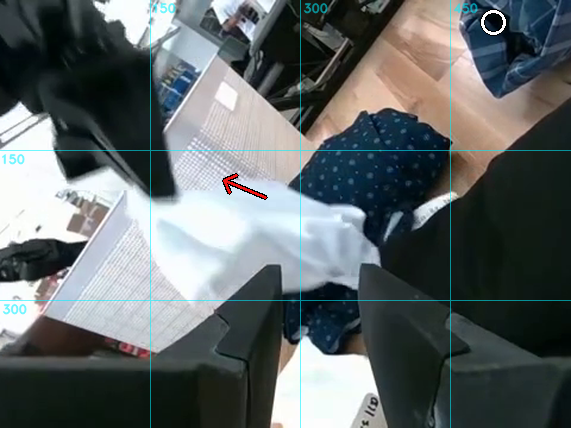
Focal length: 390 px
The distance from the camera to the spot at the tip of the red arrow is 389 mm.
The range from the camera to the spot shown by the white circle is 275 mm.
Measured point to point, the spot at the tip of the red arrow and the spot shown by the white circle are 261 mm apart.
